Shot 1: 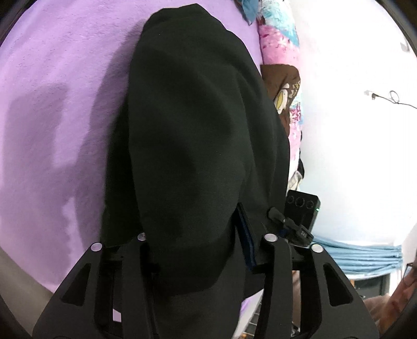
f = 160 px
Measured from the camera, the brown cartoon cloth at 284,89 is six hundred sixty-four millimetres away.
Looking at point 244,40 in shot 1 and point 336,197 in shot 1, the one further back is point 336,197 in shot 1.
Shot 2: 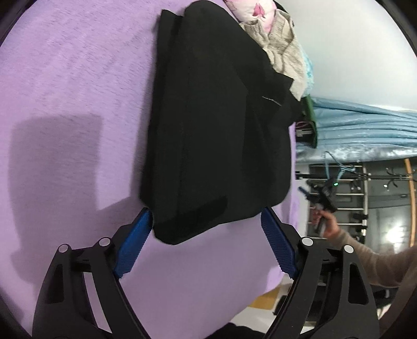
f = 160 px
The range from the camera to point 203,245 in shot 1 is seventy-five millimetres.
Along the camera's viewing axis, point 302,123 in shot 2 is eight hundred eighty-nine millimetres out.
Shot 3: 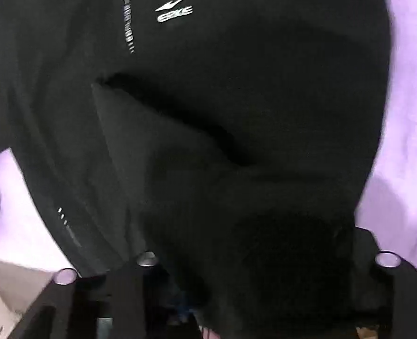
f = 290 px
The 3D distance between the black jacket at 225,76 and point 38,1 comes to three hundred thirty-one millimetres.
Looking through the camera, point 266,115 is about three hundred forty-eight millimetres away.
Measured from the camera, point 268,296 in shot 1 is forty-two millimetres away.
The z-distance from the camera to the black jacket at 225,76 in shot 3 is three hundred forty-nine millimetres.
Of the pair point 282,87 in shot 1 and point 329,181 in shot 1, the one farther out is point 329,181 in shot 1.
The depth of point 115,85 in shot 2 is one hundred nineteen millimetres.
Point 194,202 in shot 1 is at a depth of seventy-seven millimetres.
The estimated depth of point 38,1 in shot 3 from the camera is three hundred forty-three millimetres.
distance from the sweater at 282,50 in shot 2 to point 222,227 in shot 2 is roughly six hundred fifty-nine millimetres
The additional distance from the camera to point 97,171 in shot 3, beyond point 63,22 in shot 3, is ninety-five millimetres.
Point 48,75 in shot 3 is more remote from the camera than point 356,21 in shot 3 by one hundred fourteen millimetres.
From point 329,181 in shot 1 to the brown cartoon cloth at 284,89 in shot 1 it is one thousand thirty-six millimetres.
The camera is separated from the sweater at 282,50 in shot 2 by four hundred forty-nine millimetres.
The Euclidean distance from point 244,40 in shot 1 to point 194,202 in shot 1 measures six hundred eighty-nine millimetres.
